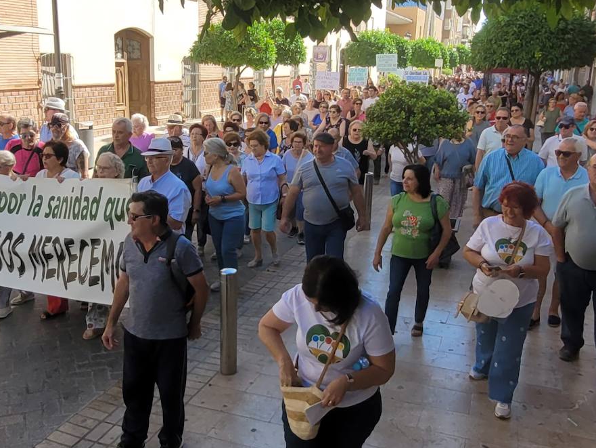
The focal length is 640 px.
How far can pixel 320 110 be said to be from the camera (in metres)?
15.1

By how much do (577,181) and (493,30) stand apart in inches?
624

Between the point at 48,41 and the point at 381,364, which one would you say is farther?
the point at 48,41

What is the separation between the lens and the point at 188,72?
28.3 meters

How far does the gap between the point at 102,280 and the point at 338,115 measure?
729 cm

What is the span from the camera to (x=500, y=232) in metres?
4.87

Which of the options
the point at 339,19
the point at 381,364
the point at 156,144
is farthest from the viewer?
the point at 156,144

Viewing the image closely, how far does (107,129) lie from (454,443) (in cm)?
2025

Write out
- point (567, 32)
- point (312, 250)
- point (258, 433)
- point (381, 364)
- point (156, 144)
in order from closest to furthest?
point (381, 364) < point (258, 433) < point (156, 144) < point (312, 250) < point (567, 32)

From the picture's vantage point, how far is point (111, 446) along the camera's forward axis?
452cm

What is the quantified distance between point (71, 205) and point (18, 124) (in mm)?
3033

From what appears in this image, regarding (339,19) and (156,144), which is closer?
(339,19)

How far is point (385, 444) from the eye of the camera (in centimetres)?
460

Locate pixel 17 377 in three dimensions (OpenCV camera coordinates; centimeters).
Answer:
(-243, 133, 546)

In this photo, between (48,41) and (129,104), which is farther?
(129,104)

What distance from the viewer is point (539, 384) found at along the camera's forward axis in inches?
217

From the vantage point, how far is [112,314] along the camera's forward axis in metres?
4.36

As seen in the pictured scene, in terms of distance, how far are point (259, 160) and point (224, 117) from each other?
17.7 m

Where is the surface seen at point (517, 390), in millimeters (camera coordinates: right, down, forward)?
(1809, 1371, 5414)

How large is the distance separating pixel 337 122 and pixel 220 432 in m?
8.07

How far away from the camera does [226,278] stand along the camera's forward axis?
5.48 meters

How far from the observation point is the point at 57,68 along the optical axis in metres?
12.6

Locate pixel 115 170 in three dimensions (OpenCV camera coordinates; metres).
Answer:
(-1.81, -0.53, 6.22)
